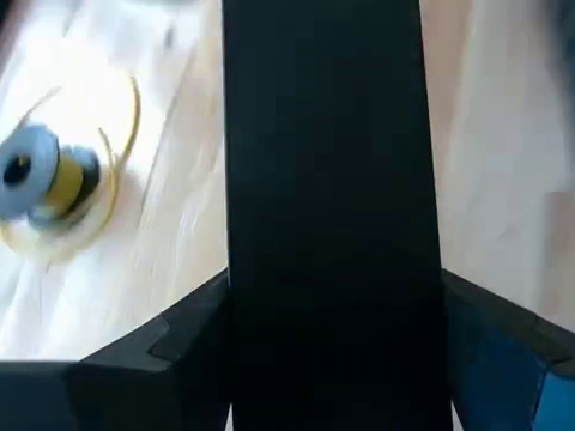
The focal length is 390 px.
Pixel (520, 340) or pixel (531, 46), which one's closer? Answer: pixel (520, 340)
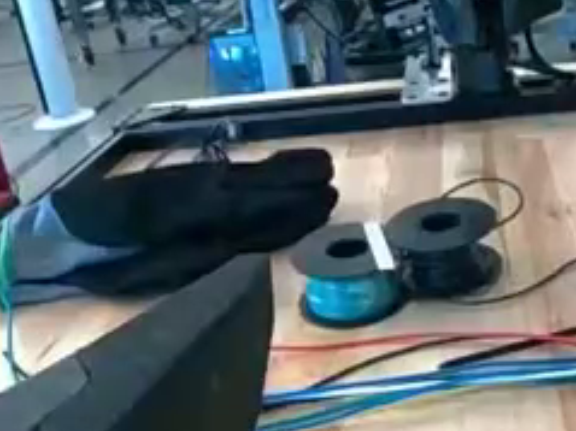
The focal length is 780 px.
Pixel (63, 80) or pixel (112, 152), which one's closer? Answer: pixel (112, 152)
